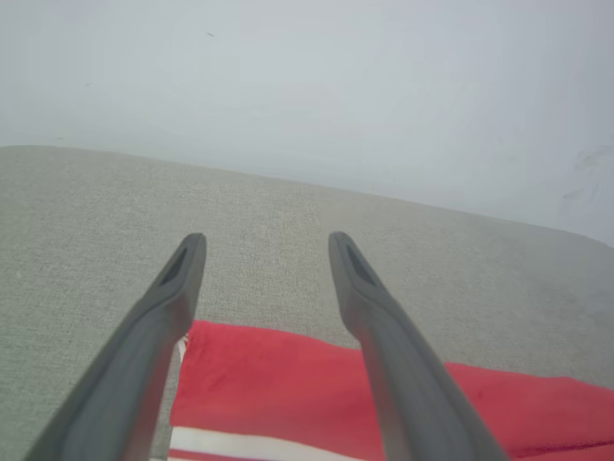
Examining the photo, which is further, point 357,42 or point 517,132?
point 517,132

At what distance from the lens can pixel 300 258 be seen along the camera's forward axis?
316 mm

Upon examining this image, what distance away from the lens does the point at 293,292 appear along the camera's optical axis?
27.7 cm

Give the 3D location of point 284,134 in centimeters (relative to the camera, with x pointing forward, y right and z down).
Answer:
(59.8, -4.5, -18.7)

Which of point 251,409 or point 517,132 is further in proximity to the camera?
point 517,132

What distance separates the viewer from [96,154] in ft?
1.353

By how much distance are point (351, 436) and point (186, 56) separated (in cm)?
57.0

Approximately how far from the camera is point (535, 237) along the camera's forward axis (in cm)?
50.8

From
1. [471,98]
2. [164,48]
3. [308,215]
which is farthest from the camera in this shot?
[471,98]

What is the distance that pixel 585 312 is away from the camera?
368mm

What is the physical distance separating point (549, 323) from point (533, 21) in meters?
0.514

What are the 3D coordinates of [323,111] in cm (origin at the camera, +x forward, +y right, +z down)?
(58.2, 3.1, -22.4)

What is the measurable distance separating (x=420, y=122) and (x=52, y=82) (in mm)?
682

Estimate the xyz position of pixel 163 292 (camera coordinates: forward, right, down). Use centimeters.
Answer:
(7.3, -3.5, 1.5)

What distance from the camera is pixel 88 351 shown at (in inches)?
7.51

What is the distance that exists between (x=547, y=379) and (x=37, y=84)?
804mm

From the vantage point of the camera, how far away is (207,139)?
586 mm

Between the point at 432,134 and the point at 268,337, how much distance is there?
0.569 meters

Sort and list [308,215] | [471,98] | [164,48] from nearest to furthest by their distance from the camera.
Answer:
[308,215]
[164,48]
[471,98]

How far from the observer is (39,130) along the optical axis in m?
0.540

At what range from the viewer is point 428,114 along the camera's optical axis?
61.0cm

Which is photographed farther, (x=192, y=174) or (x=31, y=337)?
(x=192, y=174)

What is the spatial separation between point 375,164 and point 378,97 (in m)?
0.133
